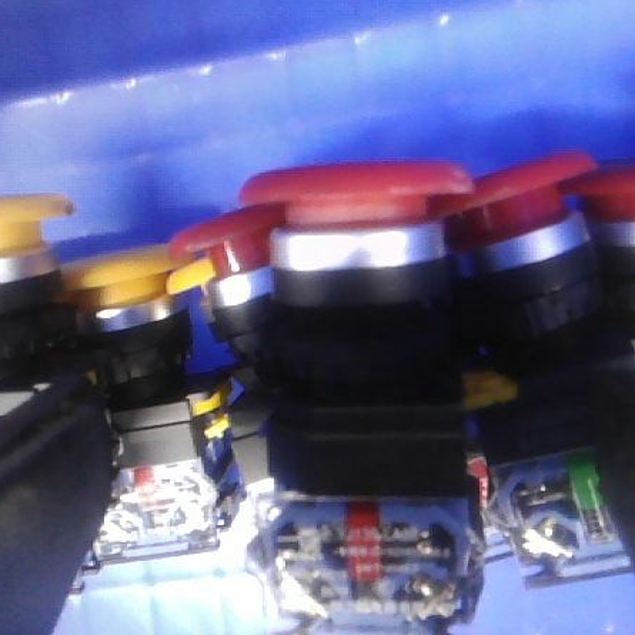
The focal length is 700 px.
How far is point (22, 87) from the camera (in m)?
0.20
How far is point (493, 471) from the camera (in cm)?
13.2
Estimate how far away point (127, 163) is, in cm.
19.9
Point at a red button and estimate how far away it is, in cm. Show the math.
Position in the image: (356, 193)
Edges: (240, 199), (471, 188)
Size in the image = sqrt((471 - 240)^2 + (199 - 188)^2) = 231 px
Real size: about 3.8 cm
Distance = focal length * real size / size in the image = 700 * 3.8 / 231 = 11.5 cm
